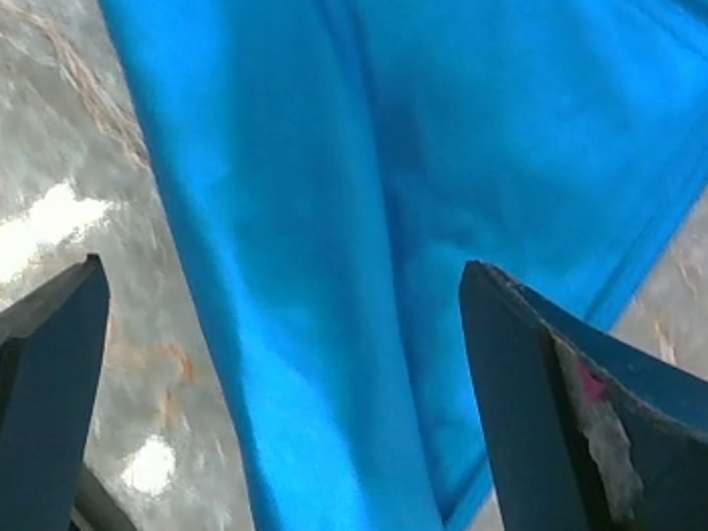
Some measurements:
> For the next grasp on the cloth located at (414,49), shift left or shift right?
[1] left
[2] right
[2]
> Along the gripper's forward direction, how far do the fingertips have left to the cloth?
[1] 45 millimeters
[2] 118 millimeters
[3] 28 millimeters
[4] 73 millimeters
[4]
